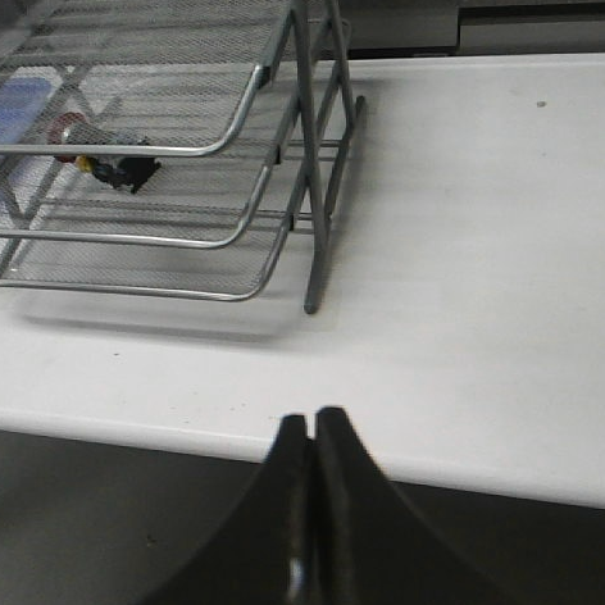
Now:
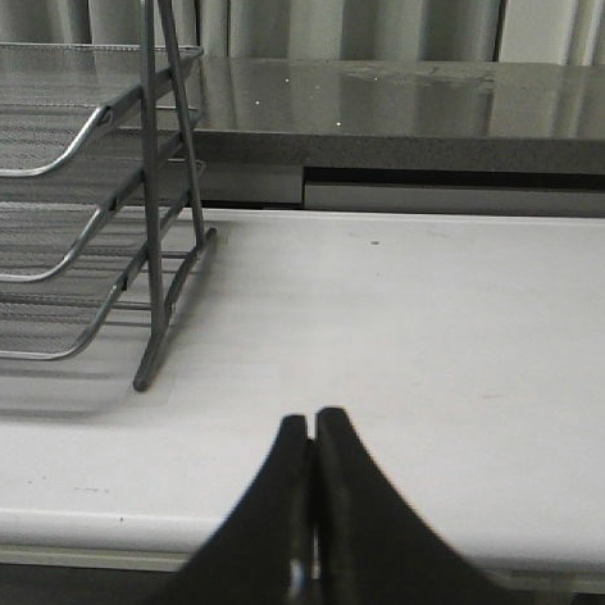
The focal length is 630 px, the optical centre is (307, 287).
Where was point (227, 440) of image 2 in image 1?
[394, 372]
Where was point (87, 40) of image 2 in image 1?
out of view
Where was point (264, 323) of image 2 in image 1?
[421, 228]
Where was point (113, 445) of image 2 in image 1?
[294, 373]
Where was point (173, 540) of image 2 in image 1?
hidden
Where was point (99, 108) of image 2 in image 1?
[257, 66]
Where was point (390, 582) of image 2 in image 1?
on the gripper
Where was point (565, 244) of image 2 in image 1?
out of view
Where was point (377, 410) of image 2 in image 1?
[539, 342]
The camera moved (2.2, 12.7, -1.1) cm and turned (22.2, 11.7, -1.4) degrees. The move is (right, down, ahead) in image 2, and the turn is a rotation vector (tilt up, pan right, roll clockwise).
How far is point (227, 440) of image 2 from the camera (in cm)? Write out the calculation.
Match in image 1: (394, 372)
Lens distortion: small
Without the rotation = (394, 372) rotated by (-22.2, -11.7, 1.4) degrees = (260, 649)
Parallax in y = 649 - 440 = 209 px
Pixels from centre = 649 - 287 = 362 px
Depth = (focal length · move down - pixels from centre · move ahead) / parallax = (630 · 12.7 - 362 · (-1.1)) / 209 = (8001 - (-398.2)) / 209 = 8399.2 / 209 = 40.2 cm
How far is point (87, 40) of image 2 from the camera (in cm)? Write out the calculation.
Match in image 1: out of view, so can't triangulate
Depth by eye ≈ 128.5 cm
